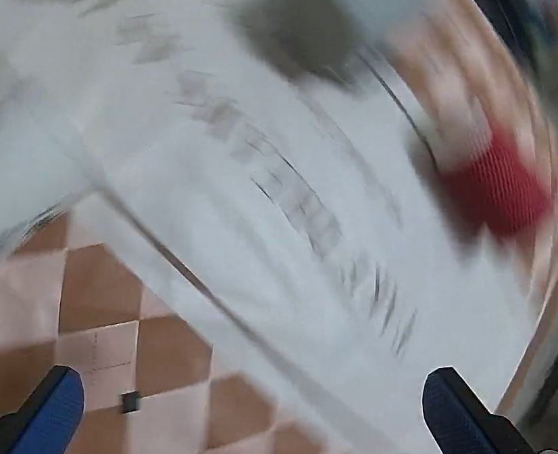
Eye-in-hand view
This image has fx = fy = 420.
pixel 190,67–pixel 510,390 distance (centimeters) ... 47.3
pixel 92,203 camera depth (centimeters) ... 22.1
point-to-point distance pixel 249,341–pixel 524,221 (centimeters) ... 24.9
pixel 4,88 z distance from camera (centimeters) ... 19.6
pixel 524,221 distance from viewpoint (centimeters) ... 31.3
